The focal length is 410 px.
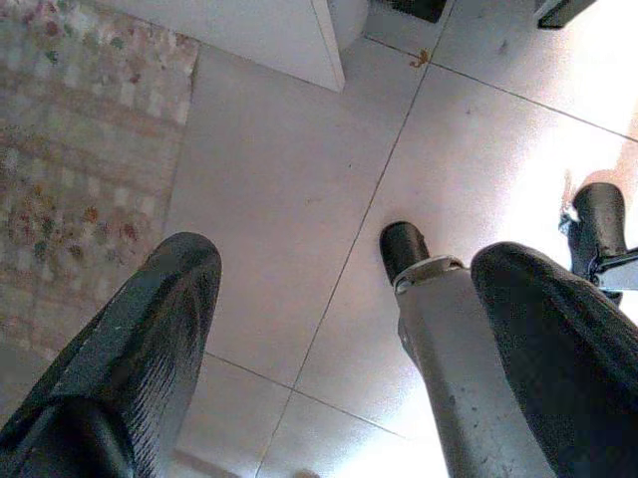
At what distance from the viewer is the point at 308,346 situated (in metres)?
0.70

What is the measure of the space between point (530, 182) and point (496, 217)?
70 millimetres

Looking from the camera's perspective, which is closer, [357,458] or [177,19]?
[177,19]

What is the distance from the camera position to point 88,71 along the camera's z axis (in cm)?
66.8

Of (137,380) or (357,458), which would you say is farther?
(357,458)

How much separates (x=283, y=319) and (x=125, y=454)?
64.4 cm

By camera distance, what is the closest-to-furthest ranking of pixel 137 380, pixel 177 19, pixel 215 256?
1. pixel 137 380
2. pixel 215 256
3. pixel 177 19

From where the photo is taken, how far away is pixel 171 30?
2.072 ft

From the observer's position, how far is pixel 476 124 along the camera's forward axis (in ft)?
1.98

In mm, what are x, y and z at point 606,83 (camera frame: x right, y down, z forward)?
(405, -220, 579)

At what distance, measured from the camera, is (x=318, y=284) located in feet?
2.22

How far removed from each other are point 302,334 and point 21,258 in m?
0.53

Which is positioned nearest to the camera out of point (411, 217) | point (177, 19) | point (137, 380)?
point (137, 380)

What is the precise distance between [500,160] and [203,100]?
470 millimetres

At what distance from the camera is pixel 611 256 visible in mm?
558

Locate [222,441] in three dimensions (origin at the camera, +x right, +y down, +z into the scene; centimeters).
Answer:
(-18.4, 37.7, 75.0)

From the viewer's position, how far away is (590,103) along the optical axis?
584mm

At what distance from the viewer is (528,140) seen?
60.0 cm

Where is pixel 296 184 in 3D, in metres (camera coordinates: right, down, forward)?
(-0.041, -0.085, 0.652)

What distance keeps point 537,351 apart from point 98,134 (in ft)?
2.51

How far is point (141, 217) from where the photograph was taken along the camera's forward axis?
2.300 ft

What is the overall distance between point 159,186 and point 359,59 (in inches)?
15.16
